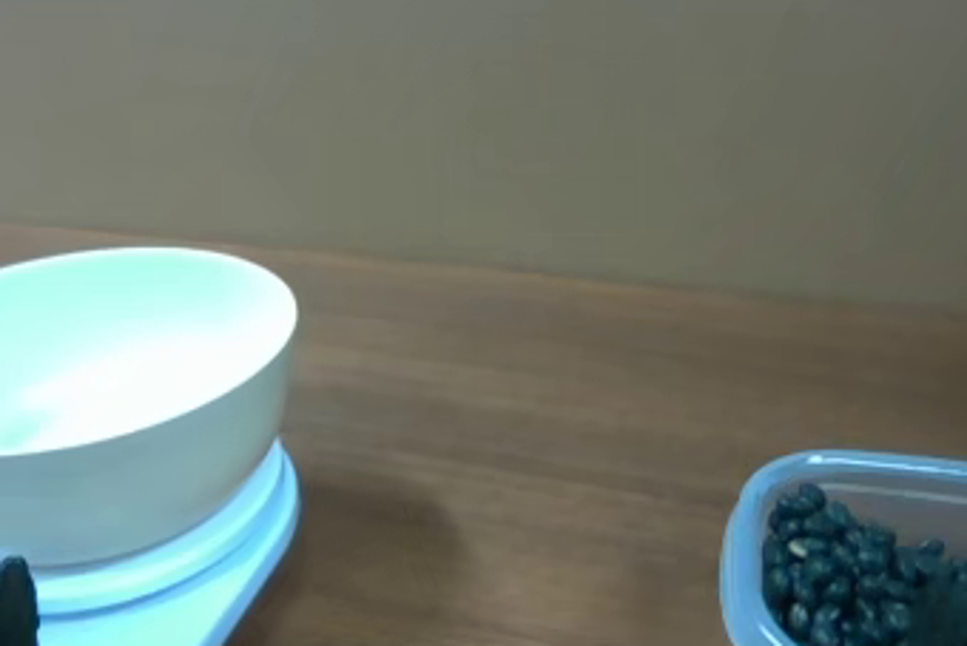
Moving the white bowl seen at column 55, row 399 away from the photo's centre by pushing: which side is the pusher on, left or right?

right

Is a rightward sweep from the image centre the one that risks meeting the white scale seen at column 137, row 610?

no

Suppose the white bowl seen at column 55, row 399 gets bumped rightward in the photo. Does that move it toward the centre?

yes

